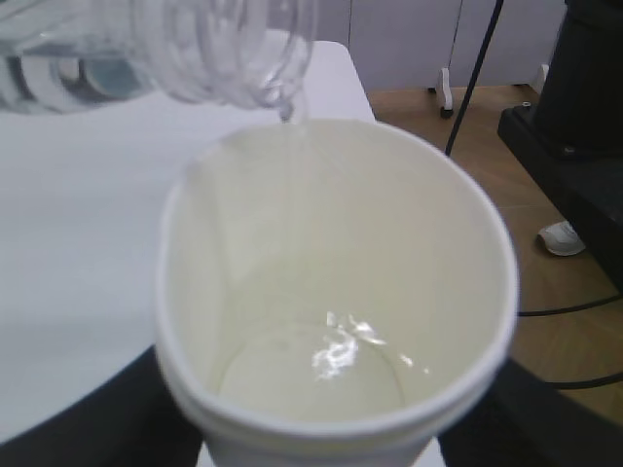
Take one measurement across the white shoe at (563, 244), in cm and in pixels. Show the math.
Physical span: about 10.3 cm
Opposite edges: (551, 226), (571, 255)
Apparent span = sqrt((571 - 551)^2 + (255 - 226)^2) = 35 px
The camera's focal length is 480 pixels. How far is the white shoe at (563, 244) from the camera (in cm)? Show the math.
Depth = focal length * physical span / apparent span = 480 * 10.3 / 35 = 141.3 cm
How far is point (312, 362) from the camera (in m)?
0.138
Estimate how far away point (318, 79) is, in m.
0.536
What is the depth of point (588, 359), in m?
1.183
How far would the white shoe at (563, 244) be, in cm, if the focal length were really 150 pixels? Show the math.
Depth = focal length * physical span / apparent span = 150 * 10.3 / 35 = 44.1 cm
